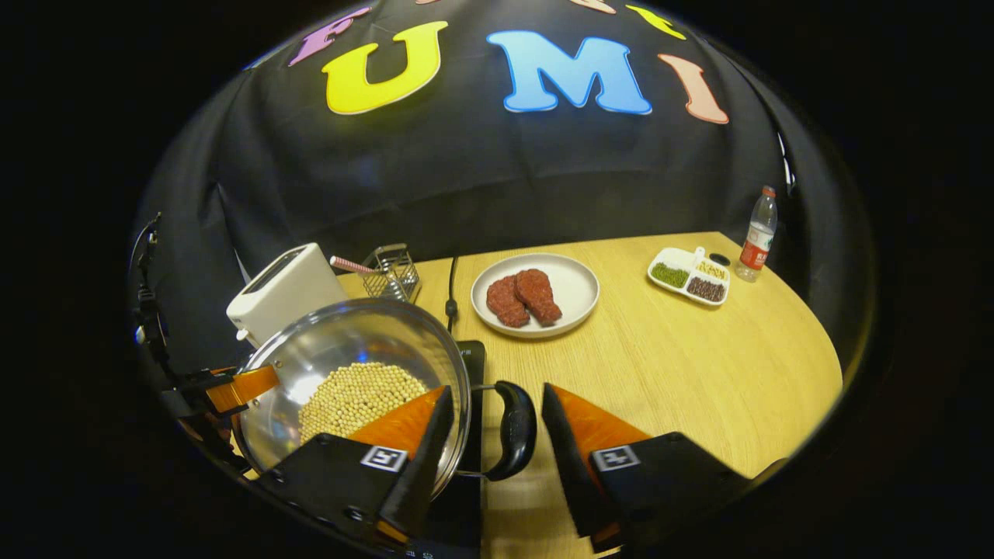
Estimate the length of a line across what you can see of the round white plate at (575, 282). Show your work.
True size ≈ 20.4 cm
Edges: (470, 295), (598, 295)
Apparent size = 598 − 470 = 128 px
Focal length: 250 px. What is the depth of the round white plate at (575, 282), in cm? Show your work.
Depth = focal length × true size ÷ apparent size = 250 × 20.4 ÷ 128 = 39.8 cm
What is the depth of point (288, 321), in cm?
27.5
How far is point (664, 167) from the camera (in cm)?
45.3
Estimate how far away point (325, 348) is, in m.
0.24
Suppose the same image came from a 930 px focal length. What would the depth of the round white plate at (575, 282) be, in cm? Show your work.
Depth = focal length × true size ÷ apparent size = 930 × 20.4 ÷ 128 = 148.2 cm
